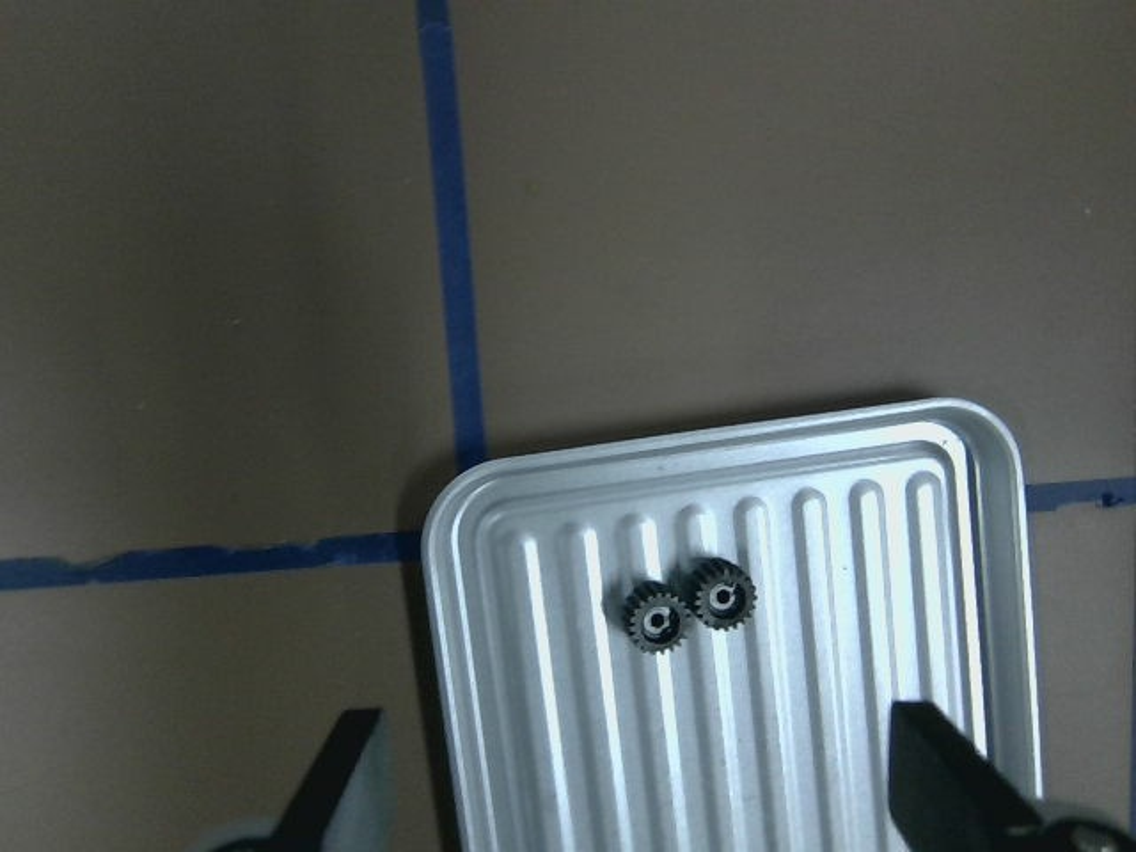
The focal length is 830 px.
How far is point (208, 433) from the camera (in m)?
0.266
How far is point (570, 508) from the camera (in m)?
0.275
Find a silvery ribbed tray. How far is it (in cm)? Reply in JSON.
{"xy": [851, 710], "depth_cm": 29.1}
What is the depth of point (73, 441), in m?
0.263
